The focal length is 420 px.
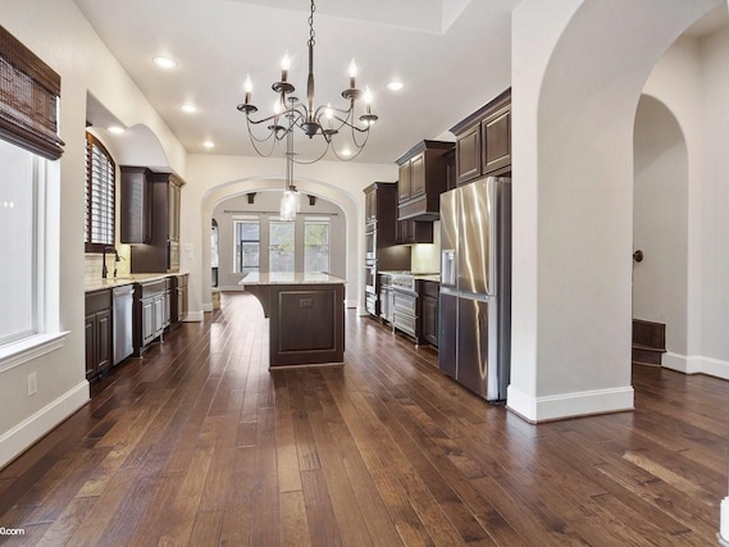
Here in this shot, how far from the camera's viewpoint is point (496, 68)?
403 cm

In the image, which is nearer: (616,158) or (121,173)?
(616,158)

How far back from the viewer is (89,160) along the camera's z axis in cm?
485

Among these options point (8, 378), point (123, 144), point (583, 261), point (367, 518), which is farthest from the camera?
point (123, 144)

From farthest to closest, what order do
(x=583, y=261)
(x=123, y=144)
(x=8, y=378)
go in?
(x=123, y=144) > (x=583, y=261) > (x=8, y=378)

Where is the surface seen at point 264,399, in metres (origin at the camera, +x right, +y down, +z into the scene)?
(-0.79, 0.99, 3.31)

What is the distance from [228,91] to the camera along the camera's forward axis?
4.63m

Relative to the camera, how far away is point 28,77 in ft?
8.05

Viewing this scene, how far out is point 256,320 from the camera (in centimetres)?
764

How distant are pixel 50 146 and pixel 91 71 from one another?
1117 millimetres

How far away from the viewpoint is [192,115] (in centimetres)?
542

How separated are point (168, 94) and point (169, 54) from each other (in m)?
1.03

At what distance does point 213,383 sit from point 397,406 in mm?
1686

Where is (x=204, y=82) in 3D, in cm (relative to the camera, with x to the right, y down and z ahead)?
(-168, -200, 441)

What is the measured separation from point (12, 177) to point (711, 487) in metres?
4.16

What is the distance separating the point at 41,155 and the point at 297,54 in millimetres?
2165

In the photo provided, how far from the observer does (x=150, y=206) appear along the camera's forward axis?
6.32m

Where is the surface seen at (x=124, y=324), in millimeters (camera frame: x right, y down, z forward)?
(-2457, 526, 4324)

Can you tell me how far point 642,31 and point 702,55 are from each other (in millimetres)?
2139

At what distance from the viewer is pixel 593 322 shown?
2964 mm

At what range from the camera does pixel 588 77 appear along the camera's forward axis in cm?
278

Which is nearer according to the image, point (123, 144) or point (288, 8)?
point (288, 8)
